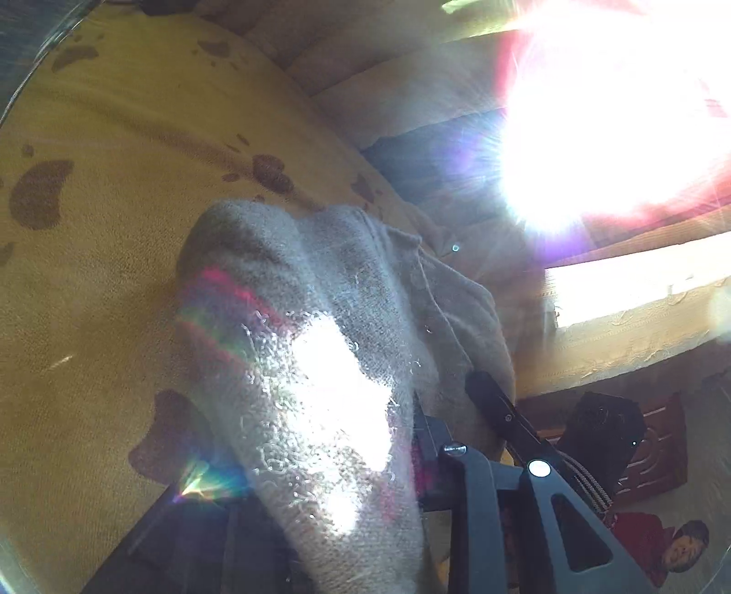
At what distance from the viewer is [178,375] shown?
107mm

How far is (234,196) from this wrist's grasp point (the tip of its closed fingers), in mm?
184

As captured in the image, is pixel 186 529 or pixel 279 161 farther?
pixel 279 161

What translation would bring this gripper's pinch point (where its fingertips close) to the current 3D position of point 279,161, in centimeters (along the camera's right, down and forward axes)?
(-9.2, -20.0, 11.5)

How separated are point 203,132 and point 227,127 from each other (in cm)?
3.0

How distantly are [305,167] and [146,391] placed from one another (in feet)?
0.92

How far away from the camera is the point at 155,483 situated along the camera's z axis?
0.254ft

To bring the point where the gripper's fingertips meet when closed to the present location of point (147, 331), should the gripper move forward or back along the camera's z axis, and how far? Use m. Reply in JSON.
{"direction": "back", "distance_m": 0.028}

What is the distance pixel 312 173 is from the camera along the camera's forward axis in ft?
0.94

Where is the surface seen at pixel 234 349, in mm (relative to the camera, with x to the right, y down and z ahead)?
(-34, 7, 65)

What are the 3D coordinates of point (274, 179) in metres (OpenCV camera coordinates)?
(-0.091, -0.136, 0.235)

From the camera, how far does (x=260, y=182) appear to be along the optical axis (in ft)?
0.72

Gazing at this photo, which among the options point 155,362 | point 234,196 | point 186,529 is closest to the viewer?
point 186,529

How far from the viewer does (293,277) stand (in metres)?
0.08

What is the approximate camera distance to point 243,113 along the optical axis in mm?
210

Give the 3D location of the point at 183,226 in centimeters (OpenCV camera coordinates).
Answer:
(-12.1, -6.2, 14.7)

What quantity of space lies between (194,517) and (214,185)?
8.52 inches

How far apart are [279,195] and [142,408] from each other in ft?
0.70

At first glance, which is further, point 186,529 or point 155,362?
point 155,362

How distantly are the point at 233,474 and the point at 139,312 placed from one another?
0.329ft

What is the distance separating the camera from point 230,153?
0.20m

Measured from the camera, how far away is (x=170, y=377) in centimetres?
10.2

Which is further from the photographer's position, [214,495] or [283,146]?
[283,146]

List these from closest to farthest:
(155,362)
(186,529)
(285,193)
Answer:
(186,529), (155,362), (285,193)

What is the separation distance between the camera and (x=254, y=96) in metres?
0.23

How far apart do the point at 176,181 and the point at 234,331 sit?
169mm
